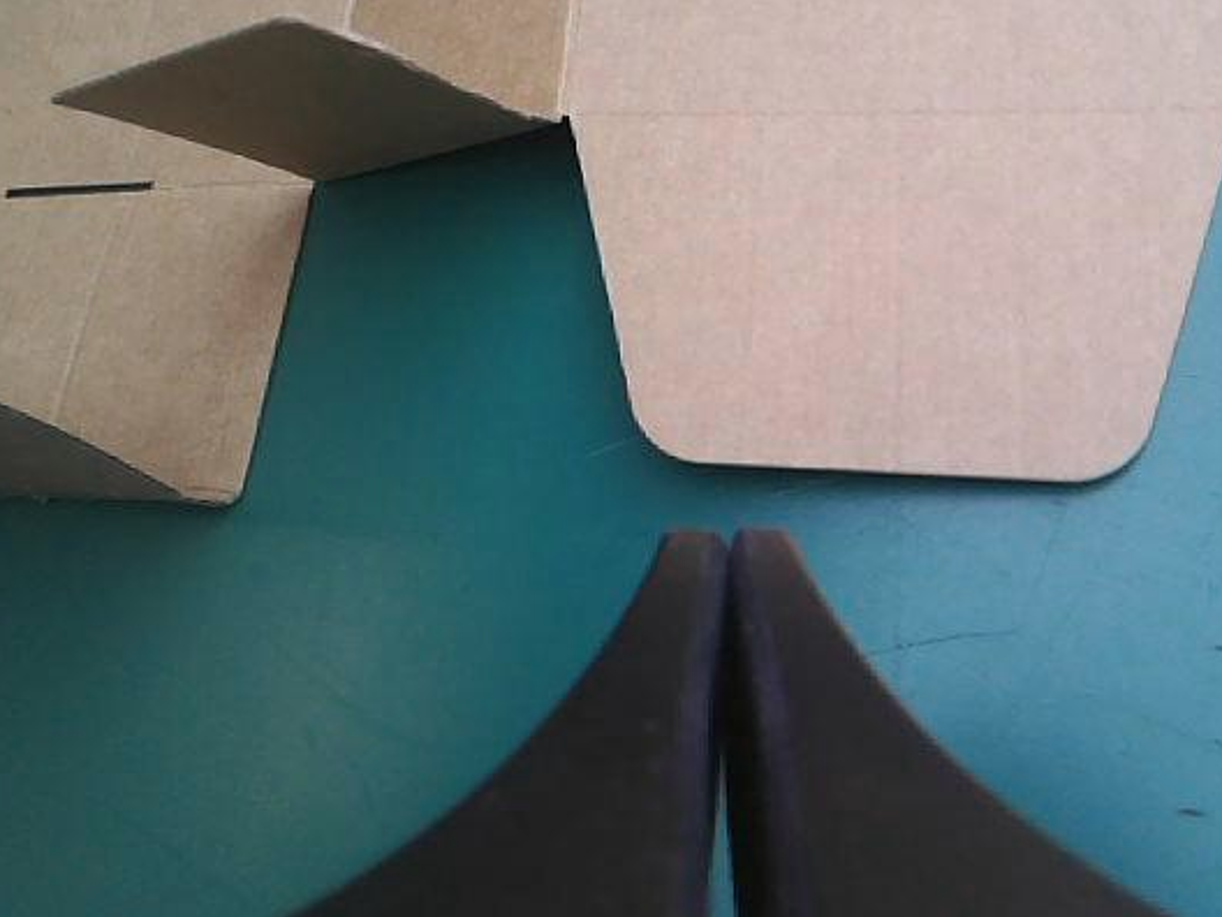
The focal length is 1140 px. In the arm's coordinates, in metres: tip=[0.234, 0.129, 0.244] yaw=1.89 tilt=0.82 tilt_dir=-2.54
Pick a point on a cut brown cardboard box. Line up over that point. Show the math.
Cut brown cardboard box: at (903, 77)
Spot straight below the gripper: (910, 731)
Gap right in the picture ≈ 0.009 m
Gap up in the picture ≈ 0.173 m
Picture right, in the arm's axes = (cos(yaw), sin(yaw)) = (cos(1.89), sin(1.89)) = (-0.314, 0.949)
Picture up, in the arm's axes = (-sin(yaw), cos(yaw)) = (-0.949, -0.314)
Move = gap right * picture right + gap up * picture up = 0.009 * (-0.314, 0.949) + 0.173 * (-0.949, -0.314) = (-0.167, -0.046) m
Goal = tip + move = (0.234, 0.129) + (-0.167, -0.046) = (0.067, 0.083) m
Length of the move = sqrt((-0.167)^2 + (-0.046)^2) = 0.173 m
Lined up already (within 0.02 m)? 0.173 >= 0.02, so no
